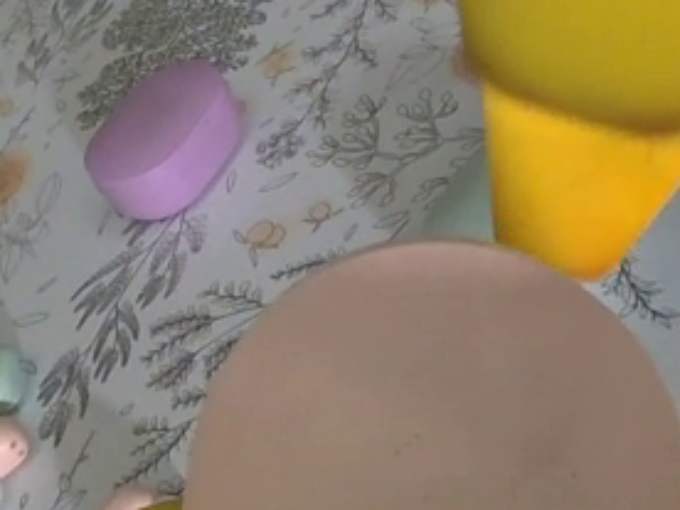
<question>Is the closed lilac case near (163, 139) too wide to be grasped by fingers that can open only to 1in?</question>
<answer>yes</answer>
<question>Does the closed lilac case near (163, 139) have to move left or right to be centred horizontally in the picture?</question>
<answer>right</answer>
